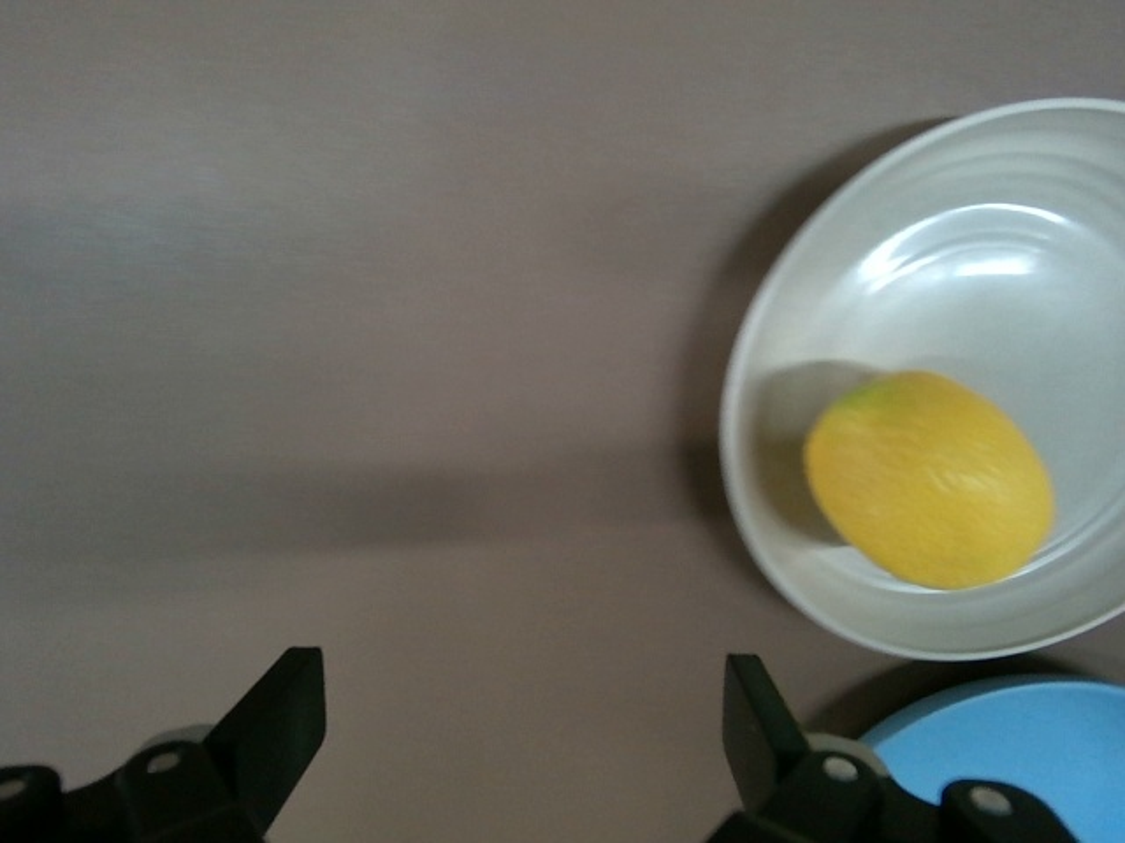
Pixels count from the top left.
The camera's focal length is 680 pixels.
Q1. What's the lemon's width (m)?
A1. 0.078 m

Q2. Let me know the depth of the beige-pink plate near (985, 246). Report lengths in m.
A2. 0.233 m

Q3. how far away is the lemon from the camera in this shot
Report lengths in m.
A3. 0.205 m

